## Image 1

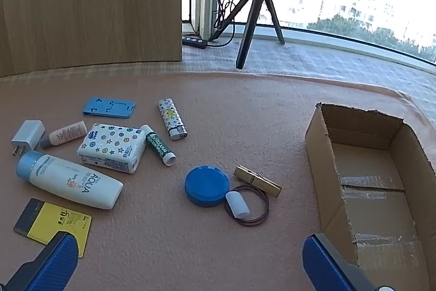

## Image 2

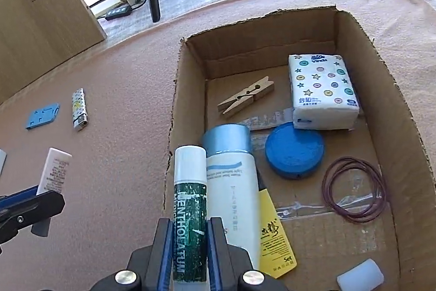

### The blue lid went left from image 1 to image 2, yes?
no

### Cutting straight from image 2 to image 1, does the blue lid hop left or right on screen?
left

